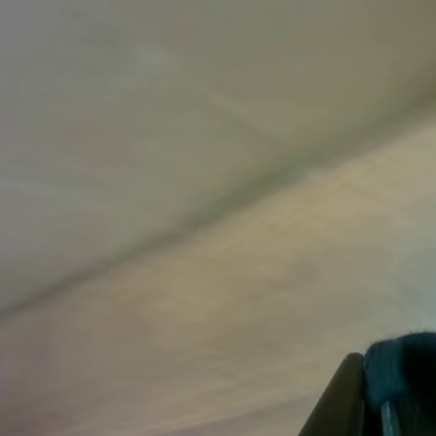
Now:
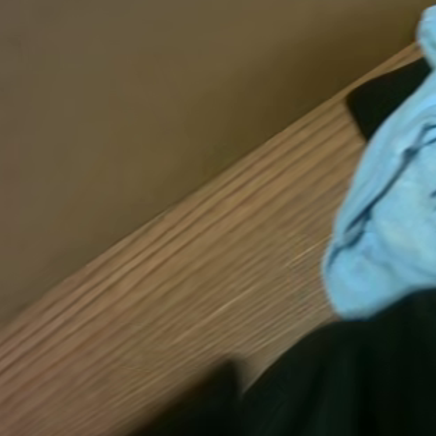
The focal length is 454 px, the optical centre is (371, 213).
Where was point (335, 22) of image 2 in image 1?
out of view
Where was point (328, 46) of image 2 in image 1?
out of view
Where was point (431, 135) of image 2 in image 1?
out of view
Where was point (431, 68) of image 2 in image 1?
out of view
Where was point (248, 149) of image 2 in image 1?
out of view
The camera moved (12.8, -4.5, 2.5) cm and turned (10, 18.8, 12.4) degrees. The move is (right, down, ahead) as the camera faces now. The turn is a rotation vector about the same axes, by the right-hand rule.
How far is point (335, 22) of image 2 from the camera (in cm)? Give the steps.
In image 1: out of view, so can't triangulate
Depth ≈ 27.6 cm
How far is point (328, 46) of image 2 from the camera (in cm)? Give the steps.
In image 1: out of view, so can't triangulate
Depth ≈ 28.4 cm
